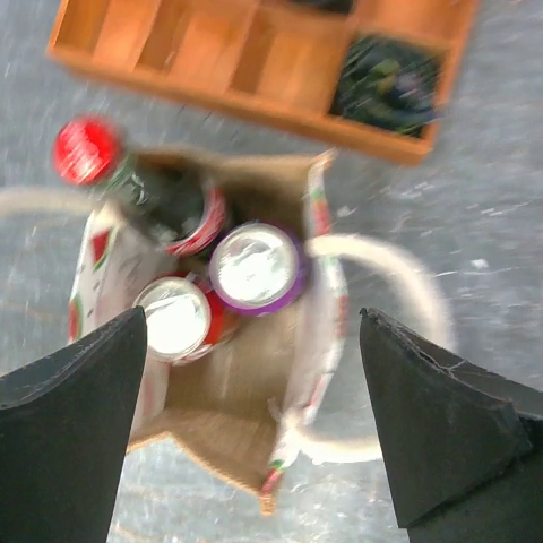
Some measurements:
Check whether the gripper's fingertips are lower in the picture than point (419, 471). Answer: No.
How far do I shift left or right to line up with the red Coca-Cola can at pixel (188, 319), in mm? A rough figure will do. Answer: left 44
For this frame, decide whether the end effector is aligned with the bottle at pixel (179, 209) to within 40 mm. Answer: No.
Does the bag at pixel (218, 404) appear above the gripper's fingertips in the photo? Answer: No.
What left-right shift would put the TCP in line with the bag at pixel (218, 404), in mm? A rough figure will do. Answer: left 33
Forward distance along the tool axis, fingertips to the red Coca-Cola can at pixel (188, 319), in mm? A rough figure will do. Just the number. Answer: 81
